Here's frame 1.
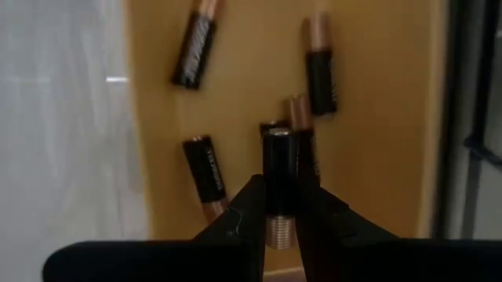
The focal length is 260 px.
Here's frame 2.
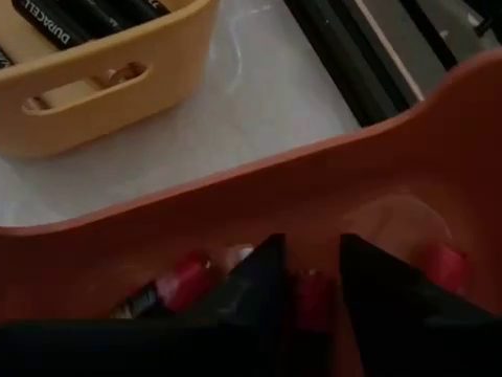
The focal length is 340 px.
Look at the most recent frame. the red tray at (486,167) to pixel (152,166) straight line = 11.3 cm
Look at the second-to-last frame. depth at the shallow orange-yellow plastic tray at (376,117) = 11.4 cm
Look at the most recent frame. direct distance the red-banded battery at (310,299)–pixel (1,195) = 11.3 cm
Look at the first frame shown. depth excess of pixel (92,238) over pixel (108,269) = 10.5 cm
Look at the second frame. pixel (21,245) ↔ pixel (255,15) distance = 13.1 cm
